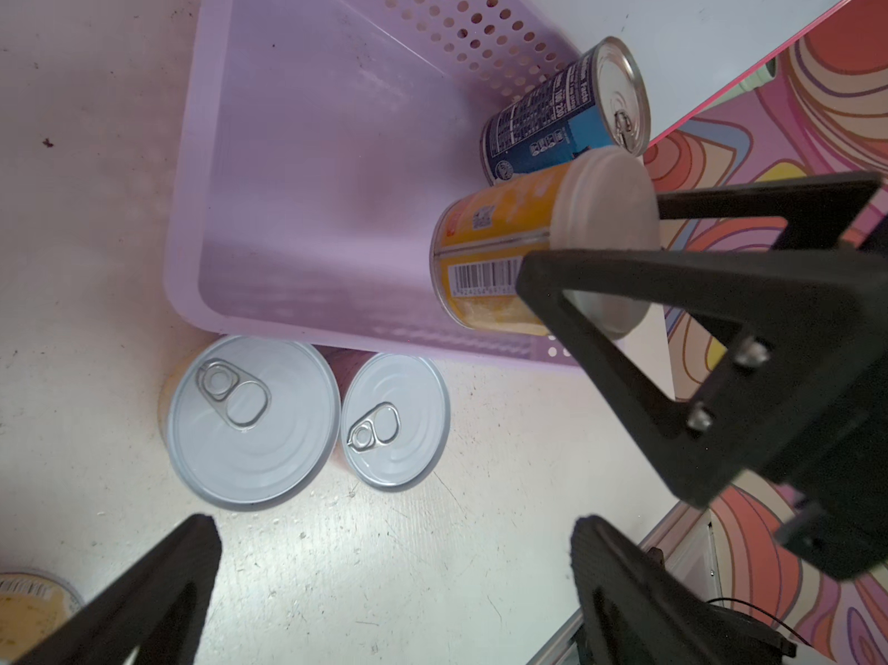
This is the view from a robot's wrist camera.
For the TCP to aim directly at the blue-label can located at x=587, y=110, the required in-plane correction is 14.3 cm to the right and 9.7 cm up.
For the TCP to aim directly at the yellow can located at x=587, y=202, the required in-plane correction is 6.8 cm to the right and 6.5 cm up.
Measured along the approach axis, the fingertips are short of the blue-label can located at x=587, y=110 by 25.1 cm.
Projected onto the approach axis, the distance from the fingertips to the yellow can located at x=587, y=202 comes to 7.3 cm.
